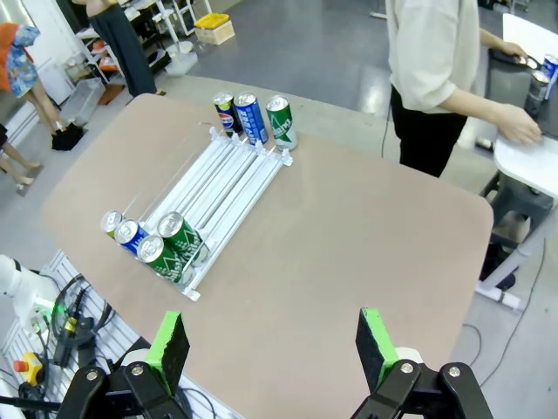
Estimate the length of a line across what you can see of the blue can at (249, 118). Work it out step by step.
Physical span ~ 5.0 cm
Opposite edges: (240, 121), (261, 115)
Span in the image = sqrt((261 - 240)**2 + (121 - 115)**2) = 22 px
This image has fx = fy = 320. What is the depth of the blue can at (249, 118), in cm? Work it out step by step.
Depth = focal length * physical span / span in the image = 320 * 5.0 / 22 = 72.7 cm
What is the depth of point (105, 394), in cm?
8.8
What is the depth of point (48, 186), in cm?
235.2
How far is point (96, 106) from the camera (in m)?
2.738
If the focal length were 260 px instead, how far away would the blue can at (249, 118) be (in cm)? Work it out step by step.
Depth = focal length * physical span / span in the image = 260 * 5.0 / 22 = 59.1 cm
